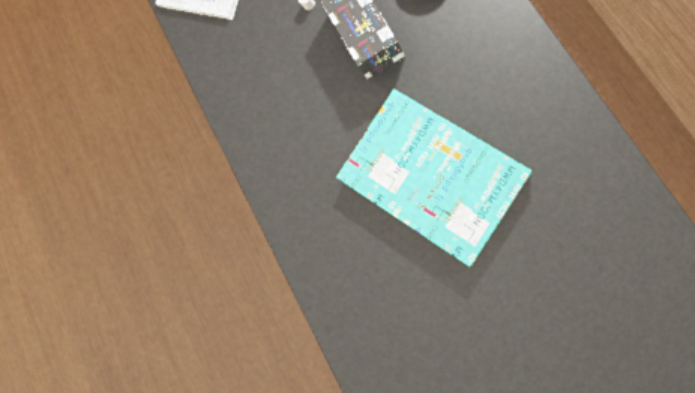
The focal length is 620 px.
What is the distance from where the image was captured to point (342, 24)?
0.922 m

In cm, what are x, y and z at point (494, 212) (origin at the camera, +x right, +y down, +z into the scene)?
(20.7, 2.1, 88.3)

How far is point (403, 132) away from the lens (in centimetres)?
92.7

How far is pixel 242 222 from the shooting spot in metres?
1.806

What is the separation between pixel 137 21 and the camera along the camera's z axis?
197.1 centimetres

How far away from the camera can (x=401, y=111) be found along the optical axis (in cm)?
93.1

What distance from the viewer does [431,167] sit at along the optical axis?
35.88 inches

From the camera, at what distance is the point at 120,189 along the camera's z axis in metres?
1.918

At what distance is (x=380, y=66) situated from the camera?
0.959 metres

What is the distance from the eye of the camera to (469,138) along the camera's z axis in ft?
2.959

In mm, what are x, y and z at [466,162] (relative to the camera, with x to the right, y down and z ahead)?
(171, -50, 900)

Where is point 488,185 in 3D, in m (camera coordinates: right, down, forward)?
(0.201, -0.017, 0.889)
